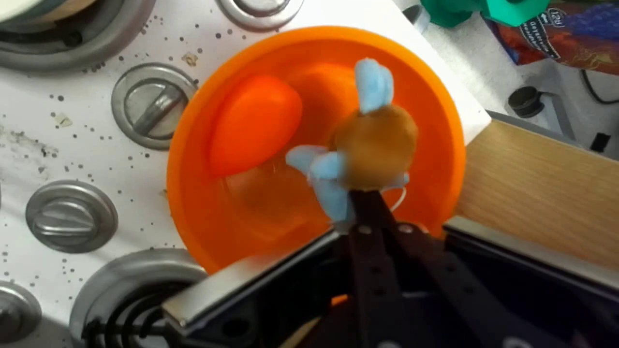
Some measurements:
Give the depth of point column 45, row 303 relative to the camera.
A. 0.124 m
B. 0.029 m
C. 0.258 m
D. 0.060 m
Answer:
C.
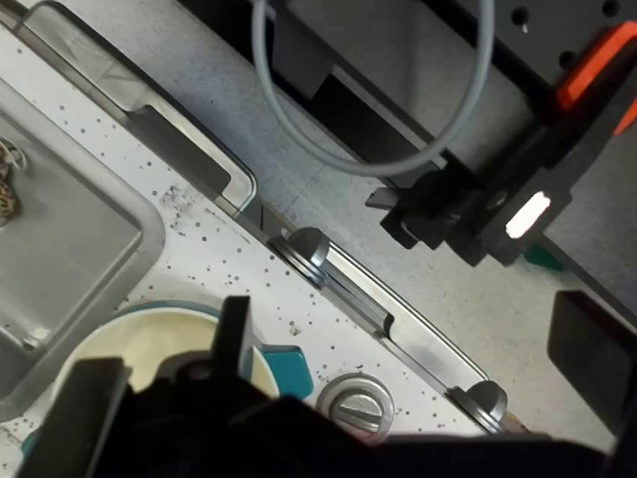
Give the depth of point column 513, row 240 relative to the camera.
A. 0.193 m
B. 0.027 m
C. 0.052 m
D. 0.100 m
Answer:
A.
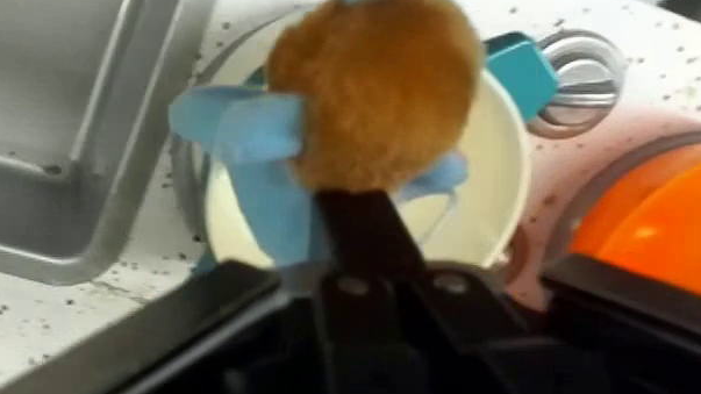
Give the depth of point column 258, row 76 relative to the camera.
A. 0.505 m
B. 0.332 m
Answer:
B.
